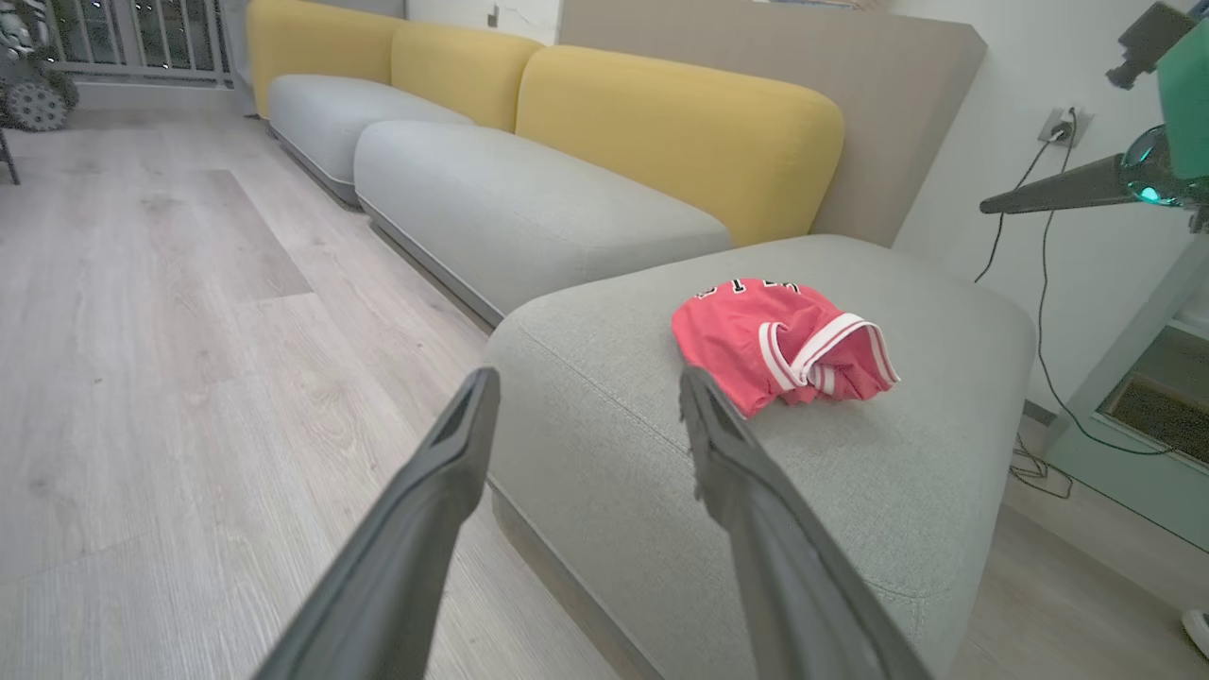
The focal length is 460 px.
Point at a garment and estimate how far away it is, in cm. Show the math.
Location: (753, 317)
Edges: (775, 282), (793, 403)
Size in the image = √((793 − 775)² + (403 − 282)²) = 122 px
True size ≈ 12.4 cm
Depth = focal length × true size ÷ size in the image = 460 × 12.4 ÷ 122 = 46.8 cm
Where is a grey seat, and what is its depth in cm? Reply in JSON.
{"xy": [892, 461], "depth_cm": 42.7}
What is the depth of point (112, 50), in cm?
247.9
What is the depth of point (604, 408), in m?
0.471
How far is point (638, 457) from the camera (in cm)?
43.7
